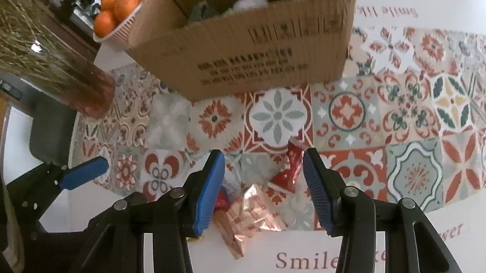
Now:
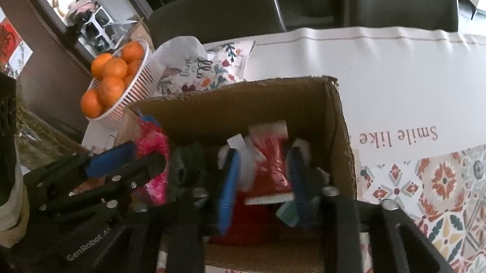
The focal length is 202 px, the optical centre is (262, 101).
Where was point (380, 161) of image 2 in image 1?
[371, 25]
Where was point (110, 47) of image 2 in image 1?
hidden
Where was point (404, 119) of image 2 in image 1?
[385, 1]
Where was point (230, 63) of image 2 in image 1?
out of view
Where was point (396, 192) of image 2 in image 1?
[390, 47]
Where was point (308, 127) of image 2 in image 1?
out of view
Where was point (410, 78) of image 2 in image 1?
out of view
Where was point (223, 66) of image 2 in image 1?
out of view
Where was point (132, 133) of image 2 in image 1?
out of view
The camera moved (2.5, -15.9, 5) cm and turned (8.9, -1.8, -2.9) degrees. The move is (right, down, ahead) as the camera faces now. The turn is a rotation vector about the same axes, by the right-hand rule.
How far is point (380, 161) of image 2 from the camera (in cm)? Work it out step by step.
Same point in image 1: (371, 25)
Lens distortion: too large to triangulate
Depth ~ 24.3 cm
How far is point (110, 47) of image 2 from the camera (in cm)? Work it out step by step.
Same point in image 1: hidden, so can't triangulate
Depth ~ 129.4 cm
